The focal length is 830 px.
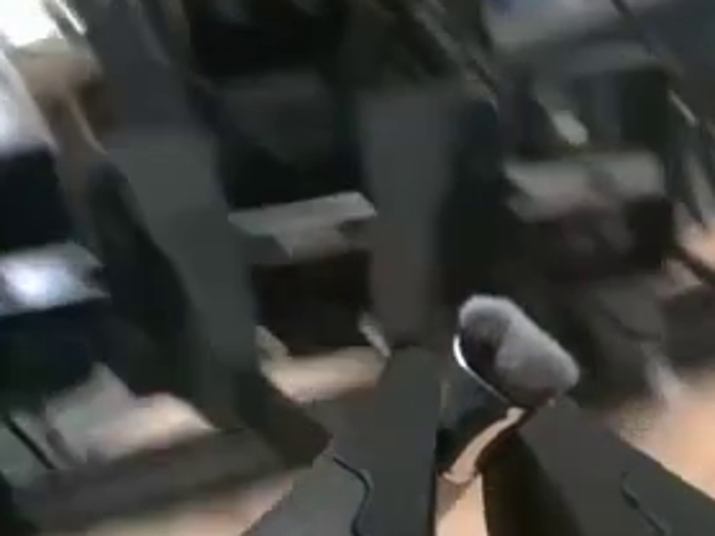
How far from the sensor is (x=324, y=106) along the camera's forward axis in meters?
0.199

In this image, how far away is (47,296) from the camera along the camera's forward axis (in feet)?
0.704

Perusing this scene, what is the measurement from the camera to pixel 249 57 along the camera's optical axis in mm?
207

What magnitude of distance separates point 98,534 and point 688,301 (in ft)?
1.154

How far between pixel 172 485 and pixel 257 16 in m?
0.342

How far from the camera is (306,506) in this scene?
0.066m

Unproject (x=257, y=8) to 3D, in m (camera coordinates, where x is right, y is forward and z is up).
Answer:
(-0.025, 0.206, 0.065)

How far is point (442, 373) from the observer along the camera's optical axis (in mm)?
98

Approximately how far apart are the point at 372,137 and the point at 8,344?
10.8cm

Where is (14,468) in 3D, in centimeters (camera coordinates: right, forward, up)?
(-21.4, 52.7, -12.4)

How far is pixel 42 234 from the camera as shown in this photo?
212 mm

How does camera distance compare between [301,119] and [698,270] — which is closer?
[301,119]

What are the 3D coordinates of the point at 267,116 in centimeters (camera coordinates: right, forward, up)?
(-2.2, 20.3, 3.7)

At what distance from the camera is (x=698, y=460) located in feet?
1.111

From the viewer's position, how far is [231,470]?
0.468m

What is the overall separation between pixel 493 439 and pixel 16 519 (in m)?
0.499

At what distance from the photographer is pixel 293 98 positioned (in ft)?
0.658

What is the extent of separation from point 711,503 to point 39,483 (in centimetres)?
54.6
